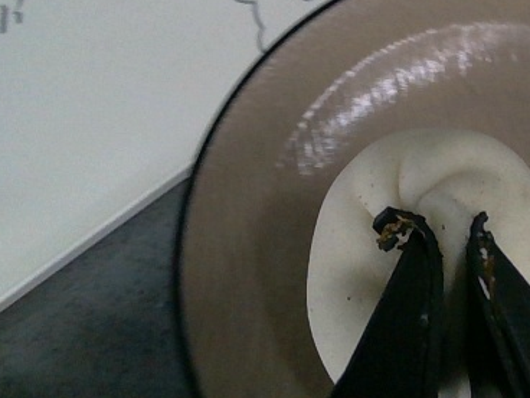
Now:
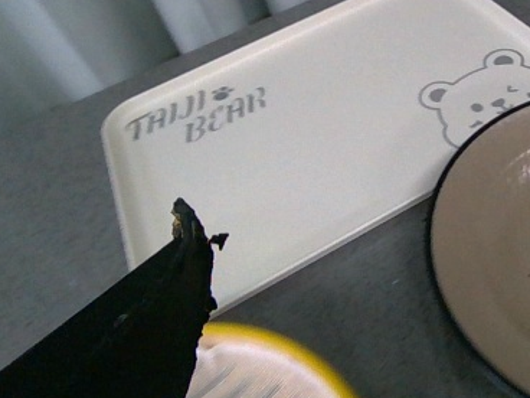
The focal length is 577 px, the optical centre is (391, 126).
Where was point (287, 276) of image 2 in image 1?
[20, 297]
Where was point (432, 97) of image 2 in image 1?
out of view
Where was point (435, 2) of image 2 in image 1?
out of view
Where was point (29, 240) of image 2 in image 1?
out of view
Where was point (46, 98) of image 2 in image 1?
out of view
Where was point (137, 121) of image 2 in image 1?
out of view
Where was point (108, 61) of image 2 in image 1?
out of view
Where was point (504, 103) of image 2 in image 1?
out of view
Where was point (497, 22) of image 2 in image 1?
out of view
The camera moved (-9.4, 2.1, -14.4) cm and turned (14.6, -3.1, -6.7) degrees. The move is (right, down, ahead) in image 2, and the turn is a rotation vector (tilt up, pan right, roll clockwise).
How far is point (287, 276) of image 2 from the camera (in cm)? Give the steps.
Same point in image 1: (20, 297)
Lens distortion: small
With the camera's turn undone = (20, 297) rotated by (-14.6, 3.1, 6.7) degrees = (0, 415)
Disparity in x = 0 − 287 = -287 px
Pixels from centre = 0 − 391 = -391 px
Depth = (focal length × move right − pixels from centre × move ahead) / disparity = (577 × (-9.4) − (-391) × (-14.4)) / (-287) = (-5423.8 − 5630.4) / (-287) = -11054.2 / (-287) = 38.5 cm
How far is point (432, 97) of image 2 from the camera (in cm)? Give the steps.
Same point in image 1: out of view, so can't triangulate
Depth ≈ 49.4 cm
